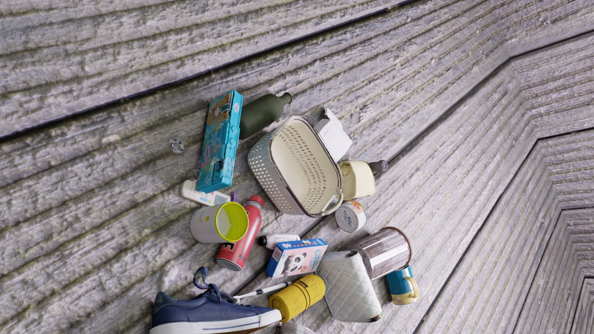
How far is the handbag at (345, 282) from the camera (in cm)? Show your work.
Endpoints: (333, 252), (360, 322)
Physical size ≈ 20.1 cm
Apparent size = sqrt((360 - 333)^2 + (322 - 252)^2) = 75 px
Focal length ≈ 430 px
Depth = focal length * physical size / apparent size = 430 * 20.1 / 75 = 115.2 cm
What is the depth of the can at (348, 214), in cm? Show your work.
Endpoints: (336, 223), (364, 209)
Physical size ≈ 8.9 cm
Apparent size = sqrt((364 - 336)^2 + (223 - 209)^2) = 31 px
Depth = focal length * physical size / apparent size = 430 * 8.9 / 31 = 123.5 cm
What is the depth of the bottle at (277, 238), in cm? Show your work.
Endpoints: (258, 244), (298, 235)
Physical size ≈ 10.1 cm
Apparent size = sqrt((298 - 258)^2 + (244 - 235)^2) = 41 px
Depth = focal length * physical size / apparent size = 430 * 10.1 / 41 = 105.9 cm
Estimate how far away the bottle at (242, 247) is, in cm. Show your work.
Endpoints: (261, 197), (225, 268)
Physical size ≈ 18.2 cm
Apparent size = sqrt((261 - 225)^2 + (268 - 197)^2) = 80 px
Depth = focal length * physical size / apparent size = 430 * 18.2 / 80 = 97.8 cm
